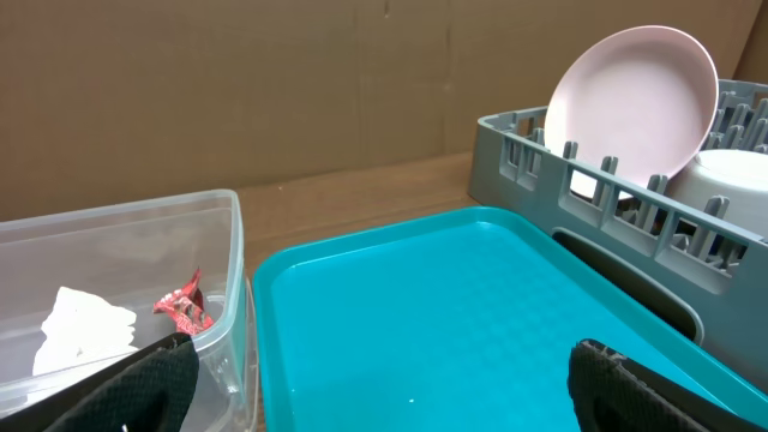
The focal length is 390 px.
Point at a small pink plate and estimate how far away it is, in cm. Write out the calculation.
Position in the image: (633, 103)
Opposite edges: (567, 73), (711, 127)
Size in the image = √((711 - 567)² + (127 - 73)²) = 154 px
Real size ≈ 16.7 cm
Depth = focal length × real size / size in the image = 390 × 16.7 / 154 = 42.3 cm
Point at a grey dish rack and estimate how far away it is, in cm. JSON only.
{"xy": [681, 258], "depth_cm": 29.3}
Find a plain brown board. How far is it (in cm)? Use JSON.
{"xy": [174, 96], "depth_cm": 50.8}
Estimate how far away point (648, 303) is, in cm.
31.9
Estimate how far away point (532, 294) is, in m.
0.35
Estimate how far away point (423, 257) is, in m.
0.41
